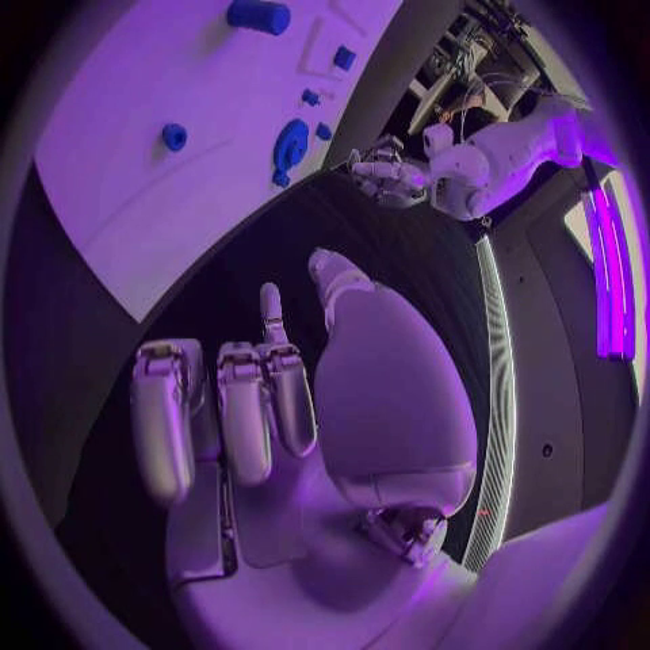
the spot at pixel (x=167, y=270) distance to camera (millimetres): 152
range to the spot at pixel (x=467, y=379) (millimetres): 974
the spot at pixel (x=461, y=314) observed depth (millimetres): 1131
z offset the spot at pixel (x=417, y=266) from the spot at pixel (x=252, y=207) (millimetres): 817
